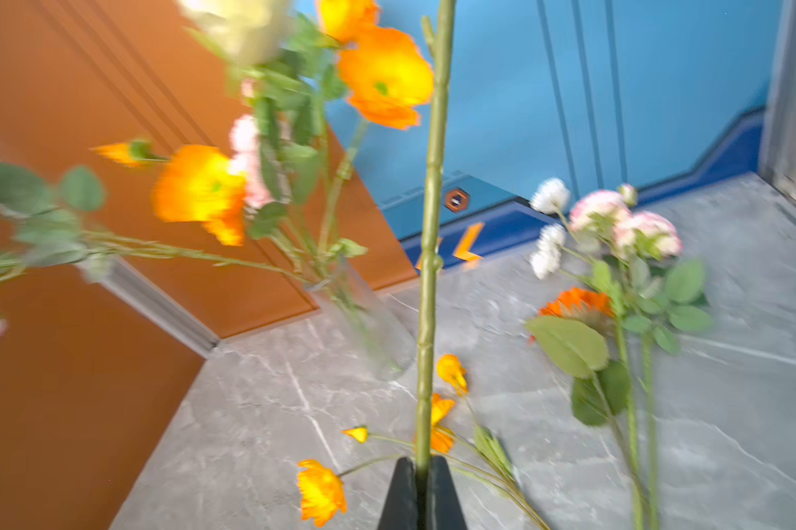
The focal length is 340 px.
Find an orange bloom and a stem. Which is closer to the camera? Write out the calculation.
Orange bloom: pixel (388, 75), depth ≈ 21.5 cm
Stem: pixel (645, 340), depth ≈ 39.2 cm
Comparison: 21.5 < 39.2
Closer to the camera: orange bloom
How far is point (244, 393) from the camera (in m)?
0.689
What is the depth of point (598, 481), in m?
0.337
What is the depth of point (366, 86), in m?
0.210
